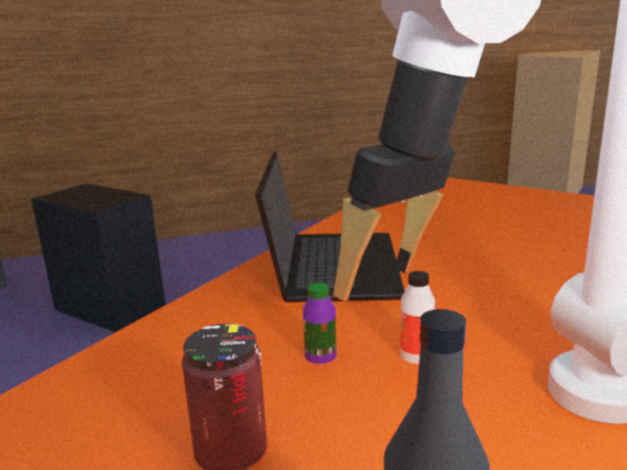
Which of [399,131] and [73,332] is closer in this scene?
[399,131]

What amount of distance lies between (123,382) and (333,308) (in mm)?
320

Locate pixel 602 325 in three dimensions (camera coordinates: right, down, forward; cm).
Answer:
(34.9, 10.9, 69.1)

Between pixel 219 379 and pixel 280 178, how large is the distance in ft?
2.357

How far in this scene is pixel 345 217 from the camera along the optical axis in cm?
52.8

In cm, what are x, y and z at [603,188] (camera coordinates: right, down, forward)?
(33.7, -5.4, 66.6)

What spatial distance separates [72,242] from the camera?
2311mm

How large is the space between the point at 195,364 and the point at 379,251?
692 mm

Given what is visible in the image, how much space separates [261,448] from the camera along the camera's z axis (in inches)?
26.92

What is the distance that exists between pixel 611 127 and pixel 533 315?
0.436 meters

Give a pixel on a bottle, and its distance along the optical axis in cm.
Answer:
(319, 325), 85.5 cm

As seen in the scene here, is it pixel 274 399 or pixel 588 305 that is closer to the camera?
pixel 588 305

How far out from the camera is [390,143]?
1.701 feet

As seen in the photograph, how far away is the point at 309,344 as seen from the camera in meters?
0.873

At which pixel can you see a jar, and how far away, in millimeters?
(224, 397), 631 millimeters

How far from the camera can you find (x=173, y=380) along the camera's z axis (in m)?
0.854

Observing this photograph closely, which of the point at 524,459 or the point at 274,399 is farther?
the point at 274,399

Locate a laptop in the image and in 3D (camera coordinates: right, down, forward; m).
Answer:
(319,251), at (0.014, 0.035, 1.266)

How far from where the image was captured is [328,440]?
0.720 metres

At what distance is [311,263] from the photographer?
3.946ft
